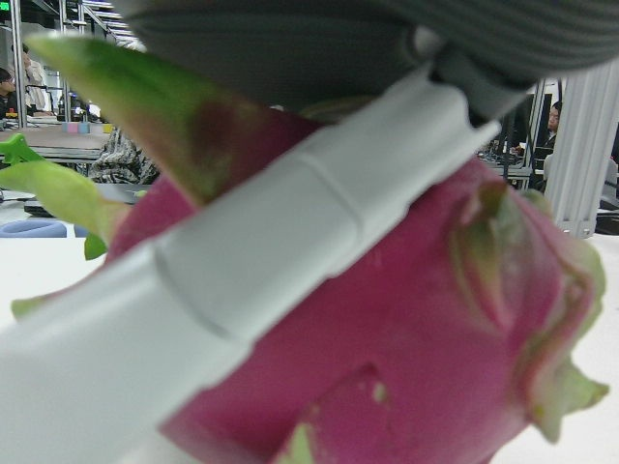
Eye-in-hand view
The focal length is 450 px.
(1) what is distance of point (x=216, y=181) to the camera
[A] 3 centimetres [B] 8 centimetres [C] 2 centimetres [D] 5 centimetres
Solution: B
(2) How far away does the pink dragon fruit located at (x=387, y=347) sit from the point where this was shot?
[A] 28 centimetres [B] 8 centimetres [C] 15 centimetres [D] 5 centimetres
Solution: B
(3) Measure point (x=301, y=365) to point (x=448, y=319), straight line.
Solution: 3 centimetres
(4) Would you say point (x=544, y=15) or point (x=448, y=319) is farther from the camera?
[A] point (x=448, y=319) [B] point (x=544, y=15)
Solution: A
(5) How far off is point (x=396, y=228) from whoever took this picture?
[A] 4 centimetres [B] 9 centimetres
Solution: B
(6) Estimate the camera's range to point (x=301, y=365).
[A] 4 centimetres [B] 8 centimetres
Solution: B
